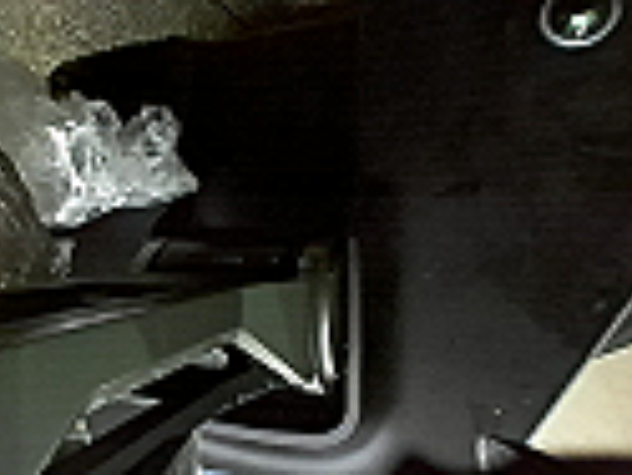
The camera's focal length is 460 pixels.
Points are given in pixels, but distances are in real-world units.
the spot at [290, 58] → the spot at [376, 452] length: 38 centimetres
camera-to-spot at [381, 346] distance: 40 centimetres
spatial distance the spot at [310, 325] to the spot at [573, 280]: 21 centimetres
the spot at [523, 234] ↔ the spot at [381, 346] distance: 15 centimetres
